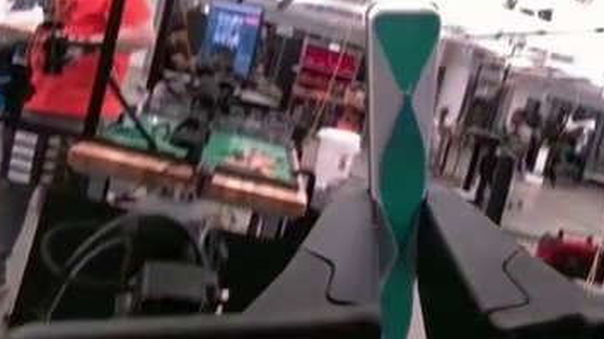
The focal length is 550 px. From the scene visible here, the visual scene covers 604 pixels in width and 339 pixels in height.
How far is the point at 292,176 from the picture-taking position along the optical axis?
7.325 ft

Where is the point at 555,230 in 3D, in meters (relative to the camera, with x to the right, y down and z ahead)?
(2.335, 0.562, 4.983)

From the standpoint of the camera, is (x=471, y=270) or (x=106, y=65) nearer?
(x=471, y=270)

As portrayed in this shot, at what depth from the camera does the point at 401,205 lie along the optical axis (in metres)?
0.095

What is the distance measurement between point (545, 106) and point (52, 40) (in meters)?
4.679

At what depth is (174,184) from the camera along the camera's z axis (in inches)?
74.94

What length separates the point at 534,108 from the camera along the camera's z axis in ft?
17.539

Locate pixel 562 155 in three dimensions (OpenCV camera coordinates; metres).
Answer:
(2.598, -0.136, 5.341)

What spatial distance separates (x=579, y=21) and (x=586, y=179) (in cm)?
157.0

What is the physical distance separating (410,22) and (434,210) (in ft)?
0.100

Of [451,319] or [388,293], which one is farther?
[388,293]

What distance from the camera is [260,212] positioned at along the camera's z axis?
76.18 inches

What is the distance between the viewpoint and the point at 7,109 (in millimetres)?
1974

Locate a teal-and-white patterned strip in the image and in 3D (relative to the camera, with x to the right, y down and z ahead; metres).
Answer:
[401,164], at (0.017, -0.001, 0.091)

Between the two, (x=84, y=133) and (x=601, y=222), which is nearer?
(x=84, y=133)

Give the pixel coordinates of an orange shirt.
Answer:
(84, 11)

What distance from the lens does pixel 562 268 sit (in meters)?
4.487

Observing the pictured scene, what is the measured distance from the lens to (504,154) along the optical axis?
4.628m

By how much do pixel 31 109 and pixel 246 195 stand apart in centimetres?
88.0
